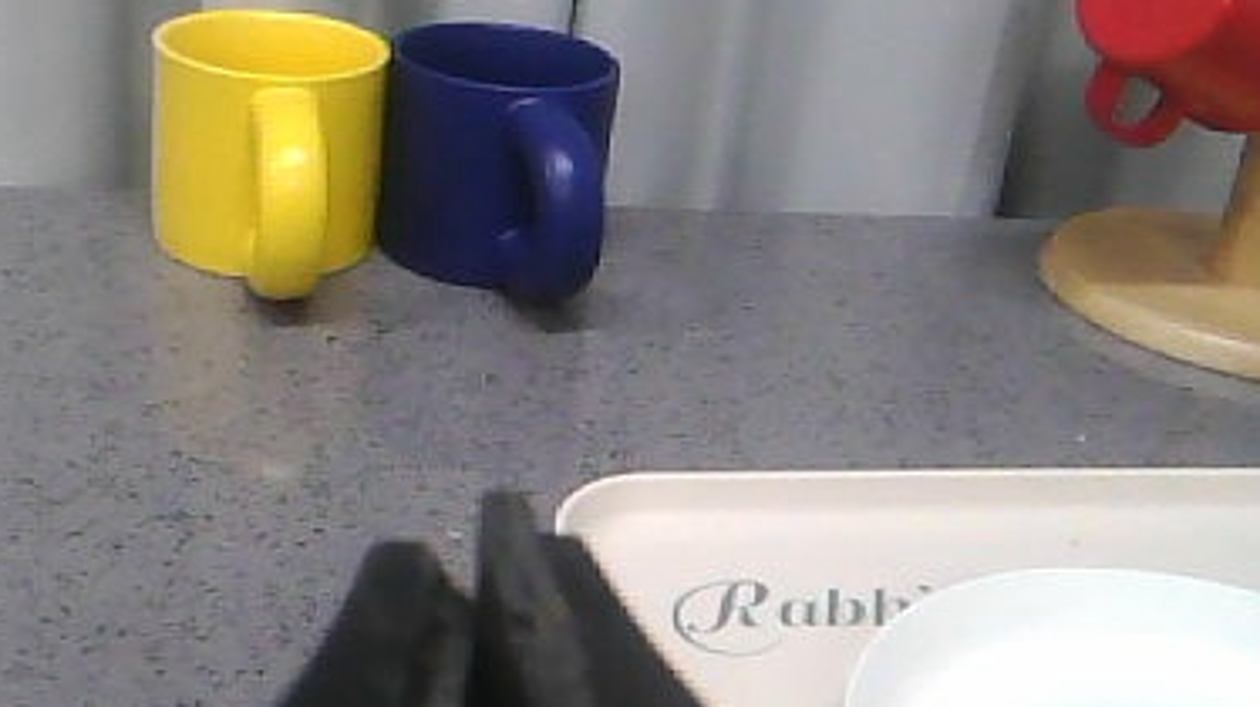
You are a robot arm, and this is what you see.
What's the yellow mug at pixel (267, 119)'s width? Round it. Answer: approx. 8 centimetres
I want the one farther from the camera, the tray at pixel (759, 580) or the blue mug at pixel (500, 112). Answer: the blue mug
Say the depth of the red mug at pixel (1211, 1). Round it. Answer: approx. 56 centimetres
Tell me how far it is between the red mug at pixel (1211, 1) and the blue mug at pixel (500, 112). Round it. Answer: approx. 24 centimetres
